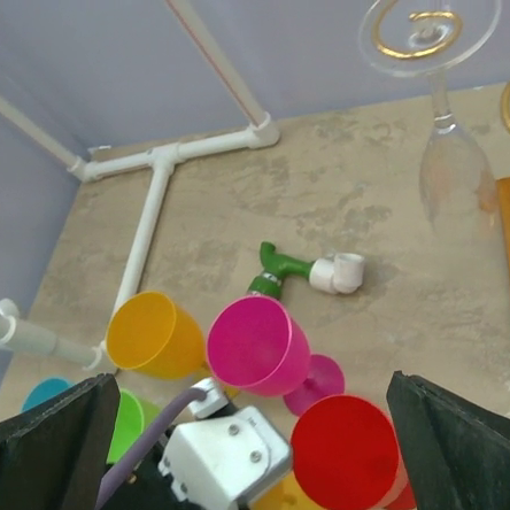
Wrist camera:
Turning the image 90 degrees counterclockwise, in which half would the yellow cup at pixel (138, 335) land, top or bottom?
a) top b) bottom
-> b
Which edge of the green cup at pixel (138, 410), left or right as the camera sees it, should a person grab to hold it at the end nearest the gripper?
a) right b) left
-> a
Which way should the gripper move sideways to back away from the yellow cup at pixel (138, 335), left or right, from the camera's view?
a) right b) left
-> a
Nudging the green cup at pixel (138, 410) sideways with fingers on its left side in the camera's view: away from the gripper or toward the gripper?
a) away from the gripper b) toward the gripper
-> b
